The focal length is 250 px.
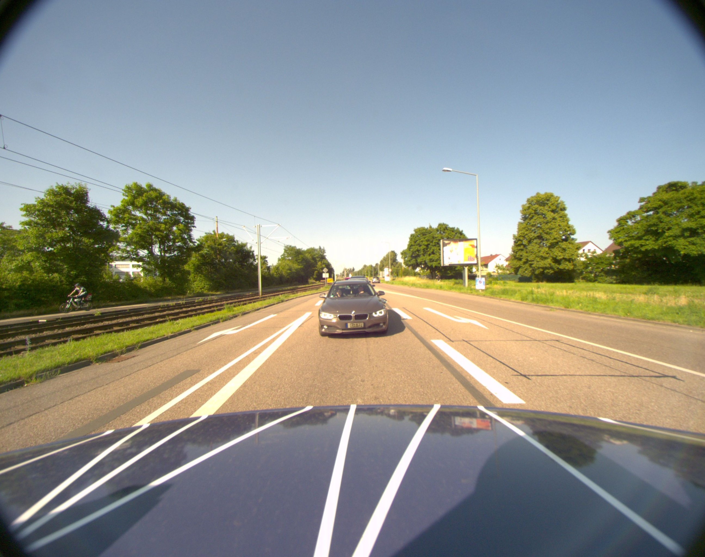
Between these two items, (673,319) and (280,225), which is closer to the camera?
(673,319)

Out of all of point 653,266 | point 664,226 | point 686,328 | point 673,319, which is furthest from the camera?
point 653,266

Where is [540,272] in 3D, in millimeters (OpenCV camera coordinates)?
(29562, -1431, 39239)

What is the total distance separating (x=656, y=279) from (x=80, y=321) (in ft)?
186

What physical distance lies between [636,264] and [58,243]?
59.4 metres

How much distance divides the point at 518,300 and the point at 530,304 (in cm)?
109

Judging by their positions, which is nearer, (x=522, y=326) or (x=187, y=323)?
(x=522, y=326)

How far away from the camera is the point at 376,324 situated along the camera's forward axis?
5906 millimetres

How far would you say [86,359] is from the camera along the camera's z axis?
18.0 ft

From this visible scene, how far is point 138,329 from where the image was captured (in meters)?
9.49

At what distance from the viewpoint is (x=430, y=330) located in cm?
751

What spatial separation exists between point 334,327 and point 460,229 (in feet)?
208

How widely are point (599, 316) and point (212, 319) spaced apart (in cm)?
1545

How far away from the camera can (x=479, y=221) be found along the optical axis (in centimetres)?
1972

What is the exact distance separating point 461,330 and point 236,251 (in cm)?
3989

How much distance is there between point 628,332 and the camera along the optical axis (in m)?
7.12

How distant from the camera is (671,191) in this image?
87.5ft

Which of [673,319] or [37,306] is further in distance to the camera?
[37,306]

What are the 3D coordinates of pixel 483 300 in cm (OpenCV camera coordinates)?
(865, 127, 1648)

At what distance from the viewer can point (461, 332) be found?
721cm

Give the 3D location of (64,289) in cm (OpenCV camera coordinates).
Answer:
(-2047, 57, 1752)

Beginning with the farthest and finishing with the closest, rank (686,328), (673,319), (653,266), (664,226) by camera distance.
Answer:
(653,266) > (664,226) > (673,319) > (686,328)

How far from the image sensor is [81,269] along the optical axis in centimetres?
1840
